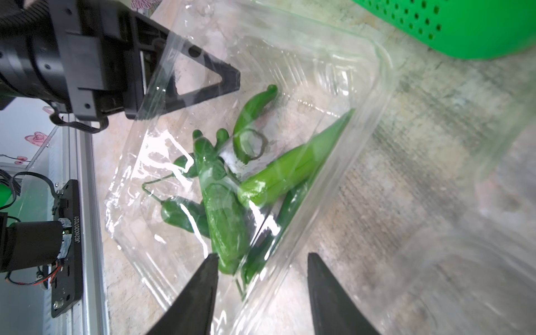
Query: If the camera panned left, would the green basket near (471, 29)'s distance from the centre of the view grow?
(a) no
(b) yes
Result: b
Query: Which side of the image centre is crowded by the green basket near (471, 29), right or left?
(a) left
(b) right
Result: b
